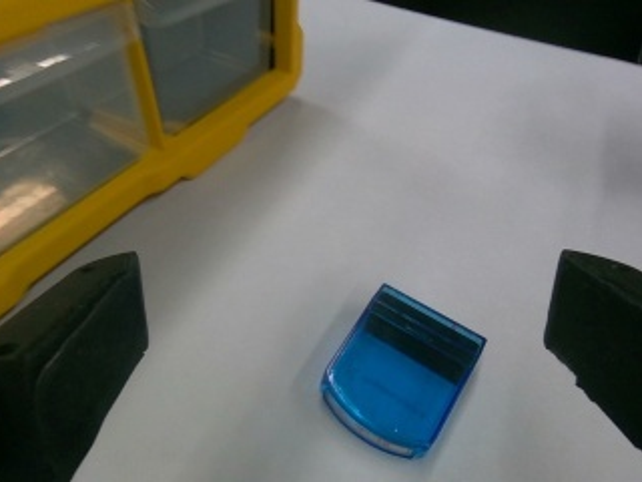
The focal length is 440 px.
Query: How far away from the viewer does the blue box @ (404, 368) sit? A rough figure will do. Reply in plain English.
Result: The blue box @ (404, 368) sits about 18 cm away.
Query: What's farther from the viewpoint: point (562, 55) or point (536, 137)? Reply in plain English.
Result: It would be point (562, 55).
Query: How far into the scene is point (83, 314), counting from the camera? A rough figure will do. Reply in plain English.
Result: Close to 7 cm.
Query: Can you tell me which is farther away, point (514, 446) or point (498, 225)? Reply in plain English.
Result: Point (498, 225), it's more distant.
